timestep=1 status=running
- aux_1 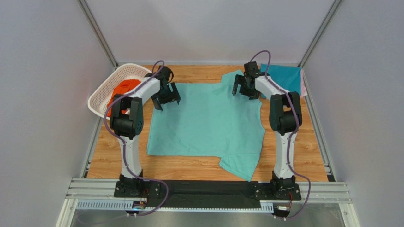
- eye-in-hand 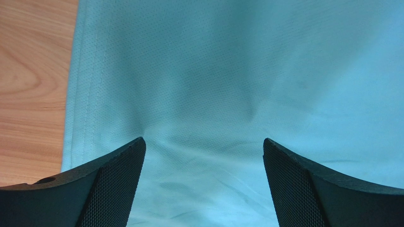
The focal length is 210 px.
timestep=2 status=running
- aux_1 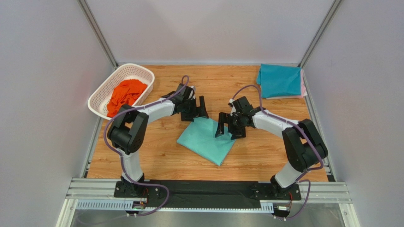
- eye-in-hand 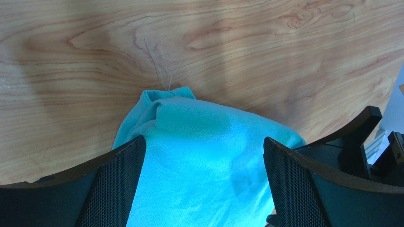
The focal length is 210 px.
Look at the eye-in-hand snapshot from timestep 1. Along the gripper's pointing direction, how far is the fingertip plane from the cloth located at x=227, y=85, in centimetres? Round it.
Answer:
3 centimetres
